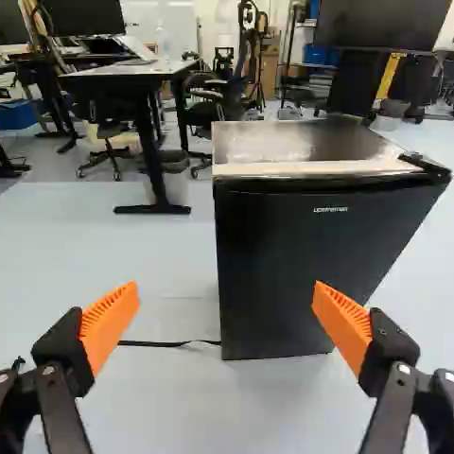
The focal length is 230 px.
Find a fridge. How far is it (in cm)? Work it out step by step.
Pixel: (308, 255)
Edge pixels: (216, 240), (416, 230)
Size in the image = √((416 - 216)² + (240 - 230)²) = 200 px
Real size ≈ 45.4 cm
Depth = focal length · real size / size in the image = 230 · 45.4 / 200 = 52.2 cm
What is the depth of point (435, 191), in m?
0.44
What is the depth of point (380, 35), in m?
2.74
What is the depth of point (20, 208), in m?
1.75
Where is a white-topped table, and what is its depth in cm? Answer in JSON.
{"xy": [128, 71], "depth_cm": 91.4}
